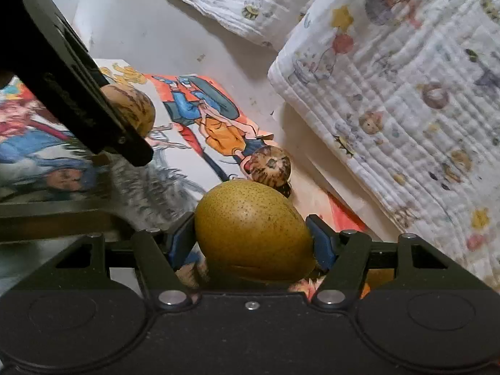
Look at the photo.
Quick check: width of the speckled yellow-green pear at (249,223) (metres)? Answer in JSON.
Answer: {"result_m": 0.055}
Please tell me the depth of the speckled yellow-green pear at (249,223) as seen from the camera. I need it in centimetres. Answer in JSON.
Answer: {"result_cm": 11.5}
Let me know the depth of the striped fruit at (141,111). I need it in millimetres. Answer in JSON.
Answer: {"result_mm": 172}
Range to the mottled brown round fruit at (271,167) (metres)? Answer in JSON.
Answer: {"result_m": 0.316}
